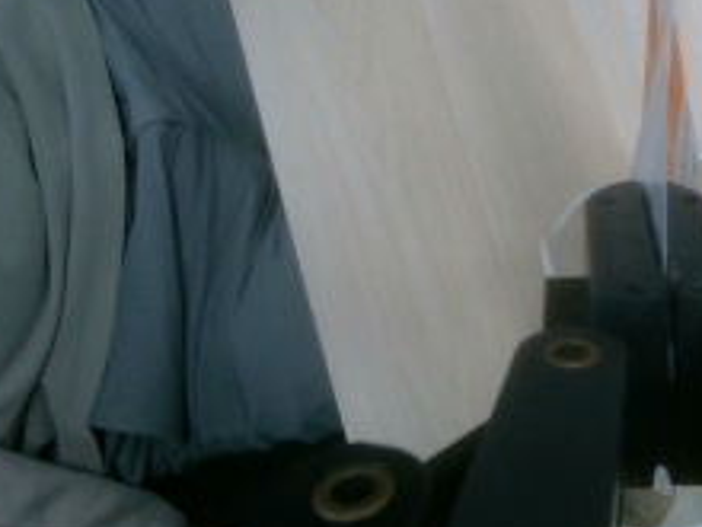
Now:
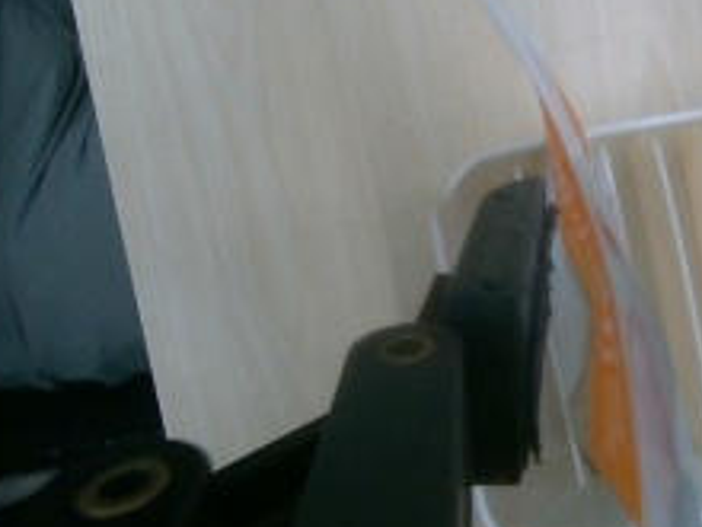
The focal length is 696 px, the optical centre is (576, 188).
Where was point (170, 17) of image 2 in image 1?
[332, 126]
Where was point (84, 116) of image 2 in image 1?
[276, 219]
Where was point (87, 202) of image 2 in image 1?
[283, 286]
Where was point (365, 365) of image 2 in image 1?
on the gripper
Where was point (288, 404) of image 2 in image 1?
[449, 436]
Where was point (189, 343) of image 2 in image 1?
[366, 389]
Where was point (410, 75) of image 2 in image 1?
[520, 142]
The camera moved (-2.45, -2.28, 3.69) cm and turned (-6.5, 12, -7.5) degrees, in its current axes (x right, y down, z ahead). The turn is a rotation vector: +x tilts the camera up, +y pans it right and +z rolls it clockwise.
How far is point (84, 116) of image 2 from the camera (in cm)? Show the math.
Same point in image 1: (276, 219)
Lens distortion: small
Without the rotation = (276, 219) rotated by (6.5, -12, 7.5) degrees = (85, 84)
Disparity in y = 84 - 116 = -32 px
Pixels from centre = 84 - 188 = -104 px
Depth = (focal length * move down - pixels from centre * move ahead) / disparity = (696 * (-2.28) - (-104) * 3.69) / (-32) = (-1586.88 - (-383.76)) / (-32) = -1203.12 / (-32) = 37.6 cm
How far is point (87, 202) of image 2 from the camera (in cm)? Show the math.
Same point in image 1: (283, 286)
Lens distortion: small
Without the rotation = (283, 286) rotated by (6.5, -12, 7.5) degrees = (88, 160)
Disparity in y = 160 - 202 = -42 px
Pixels from centre = 160 - 188 = -28 px
Depth = (focal length * move down - pixels from centre * move ahead) / disparity = (696 * (-2.28) - (-28) * 3.69) / (-42) = (-1586.88 - (-103.32)) / (-42) = -1483.56 / (-42) = 35.3 cm
